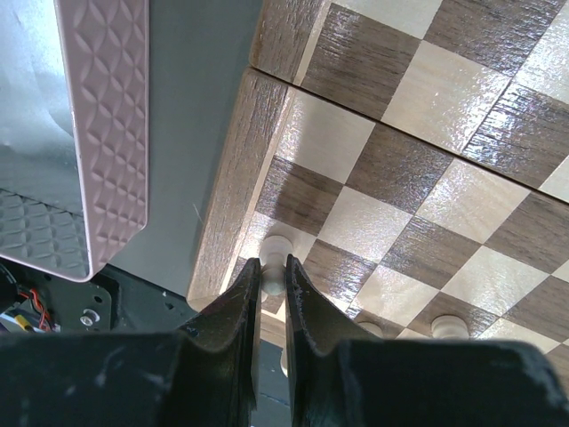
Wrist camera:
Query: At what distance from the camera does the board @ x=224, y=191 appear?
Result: 155 mm
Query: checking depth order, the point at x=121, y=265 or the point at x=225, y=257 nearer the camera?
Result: the point at x=225, y=257
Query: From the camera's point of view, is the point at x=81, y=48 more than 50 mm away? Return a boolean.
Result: true
